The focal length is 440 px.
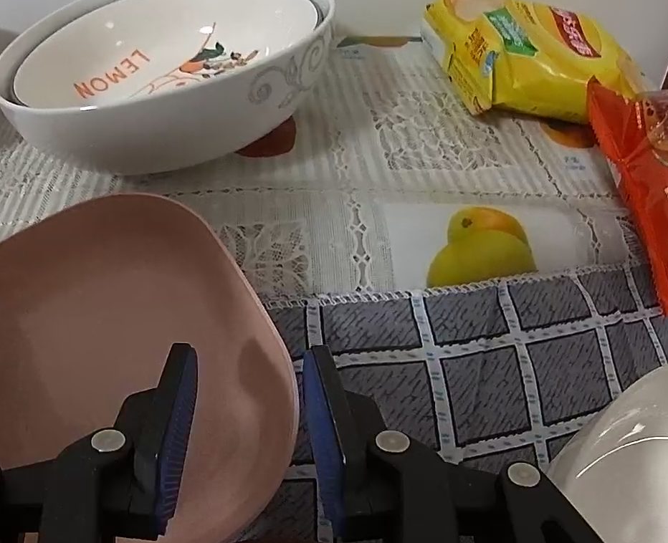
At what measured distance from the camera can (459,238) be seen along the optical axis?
0.626 ft

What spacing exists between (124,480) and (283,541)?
5.3 centimetres

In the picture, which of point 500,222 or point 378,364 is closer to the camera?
point 378,364

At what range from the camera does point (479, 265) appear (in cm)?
18.5

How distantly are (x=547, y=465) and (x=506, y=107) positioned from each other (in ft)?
0.663

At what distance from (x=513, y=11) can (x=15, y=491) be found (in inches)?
13.13

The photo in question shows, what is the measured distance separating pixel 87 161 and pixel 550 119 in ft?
0.937

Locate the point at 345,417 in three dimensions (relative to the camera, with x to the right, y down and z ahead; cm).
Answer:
(0.3, 3.0, 8.8)

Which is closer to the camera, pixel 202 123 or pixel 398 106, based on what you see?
pixel 202 123

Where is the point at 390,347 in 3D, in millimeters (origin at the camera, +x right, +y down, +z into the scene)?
(22, 28, 163)

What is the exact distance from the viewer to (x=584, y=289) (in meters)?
0.181

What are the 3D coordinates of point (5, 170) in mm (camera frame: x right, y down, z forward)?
(-203, -62, 215)

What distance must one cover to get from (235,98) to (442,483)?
0.151 meters

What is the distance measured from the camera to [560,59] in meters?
0.232

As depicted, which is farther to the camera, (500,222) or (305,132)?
(305,132)

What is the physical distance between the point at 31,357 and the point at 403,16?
34.9 centimetres

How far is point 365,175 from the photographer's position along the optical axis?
222mm

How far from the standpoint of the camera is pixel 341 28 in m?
0.318

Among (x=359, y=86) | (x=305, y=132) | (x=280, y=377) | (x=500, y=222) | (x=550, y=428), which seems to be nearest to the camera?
(x=280, y=377)

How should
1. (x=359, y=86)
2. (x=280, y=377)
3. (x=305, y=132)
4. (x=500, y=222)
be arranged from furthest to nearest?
(x=359, y=86), (x=305, y=132), (x=500, y=222), (x=280, y=377)

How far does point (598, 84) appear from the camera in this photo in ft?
0.666

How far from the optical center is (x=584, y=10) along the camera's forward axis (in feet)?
1.048

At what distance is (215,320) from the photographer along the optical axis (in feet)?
0.483
